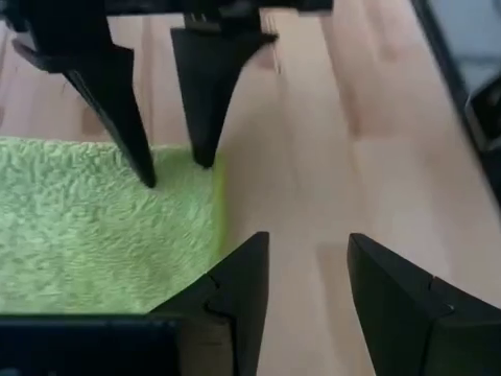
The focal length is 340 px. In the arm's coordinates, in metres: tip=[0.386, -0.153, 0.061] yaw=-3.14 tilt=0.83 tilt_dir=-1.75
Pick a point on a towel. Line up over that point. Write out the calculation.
Towel: at (74, 224)
Going straight down, the gripper lands at: (279, 289)
Offset right in the picture ~ -0.100 m
Offset up in the picture ~ 0.026 m
Picture right, in the arm's axes = (cos(yaw), sin(yaw)) = (cos(-3.14), sin(-3.14)) = (-1.000, -0.002)
Picture up, in the arm's axes = (-sin(yaw), cos(yaw)) = (0.002, -1.000)
Move = offset right * picture right + offset up * picture up = -0.100 * (-1.000, -0.002) + 0.026 * (0.002, -1.000) = (0.100, -0.026) m
Target = tip + move = (0.386, -0.153) + (0.100, -0.026) = (0.486, -0.179) m
Distance to move = sqrt(0.100**2 + (-0.026)**2) = 0.103 m
Lined up before moving (within 0.02 m)? 0.103 >= 0.02, so no
